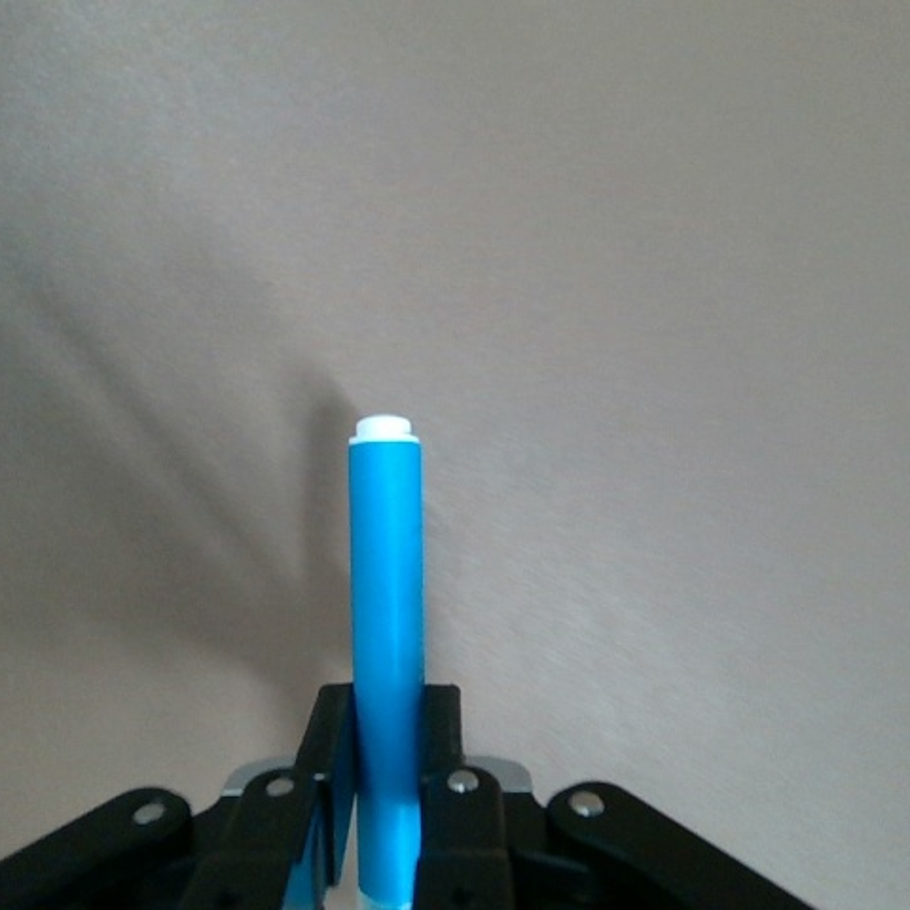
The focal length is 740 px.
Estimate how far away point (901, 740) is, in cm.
22.1
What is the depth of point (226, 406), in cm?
18.0
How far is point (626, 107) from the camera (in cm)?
19.9
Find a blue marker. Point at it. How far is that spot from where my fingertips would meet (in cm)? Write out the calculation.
Where the fingertips would meet: at (388, 725), depth ≈ 16.4 cm
Blue marker: at (383, 450), depth ≈ 14.4 cm
Forward = object depth − fingertip depth = 14.4 − 16.4 = -2.0 cm
Right of the fingertips ≈ 0.0 cm
Down from the fingertips ≈ -6.1 cm
Total distance = √(forward² + right² + down²) = √((-2.0)² + 0.0² + (-6.1)²) = 6.4 cm
